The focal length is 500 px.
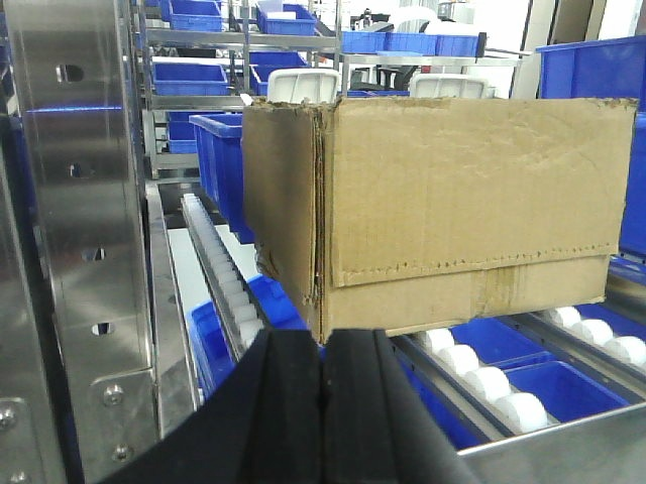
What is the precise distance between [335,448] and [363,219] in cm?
31.7

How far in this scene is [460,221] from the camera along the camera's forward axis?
41.6 centimetres

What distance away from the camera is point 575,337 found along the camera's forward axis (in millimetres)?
453

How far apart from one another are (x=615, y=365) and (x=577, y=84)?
2.595ft

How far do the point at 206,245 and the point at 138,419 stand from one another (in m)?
0.375

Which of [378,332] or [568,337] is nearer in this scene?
[378,332]

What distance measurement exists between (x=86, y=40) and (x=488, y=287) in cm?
36.4

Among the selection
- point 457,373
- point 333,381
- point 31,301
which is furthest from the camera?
point 457,373

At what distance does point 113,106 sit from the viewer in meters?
0.262

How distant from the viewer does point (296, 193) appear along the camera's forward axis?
0.424m

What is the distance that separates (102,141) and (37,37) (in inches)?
2.21

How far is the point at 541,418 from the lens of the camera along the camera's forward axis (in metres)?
0.337

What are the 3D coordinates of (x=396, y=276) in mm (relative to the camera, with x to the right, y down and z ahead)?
(69, 47, 407)

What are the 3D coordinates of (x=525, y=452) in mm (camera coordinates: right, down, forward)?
(121, 133, 286)

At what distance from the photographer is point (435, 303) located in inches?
16.89

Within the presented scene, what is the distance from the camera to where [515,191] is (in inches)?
16.84

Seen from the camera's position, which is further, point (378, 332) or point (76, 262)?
point (76, 262)

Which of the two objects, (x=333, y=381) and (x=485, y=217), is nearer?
(x=333, y=381)

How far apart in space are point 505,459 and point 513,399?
0.246 ft

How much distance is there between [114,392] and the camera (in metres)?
0.319

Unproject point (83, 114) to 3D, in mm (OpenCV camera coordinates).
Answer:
(-117, -54, 256)

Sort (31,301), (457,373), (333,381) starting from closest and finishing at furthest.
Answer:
(333,381)
(31,301)
(457,373)

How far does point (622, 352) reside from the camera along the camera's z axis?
1.405 feet
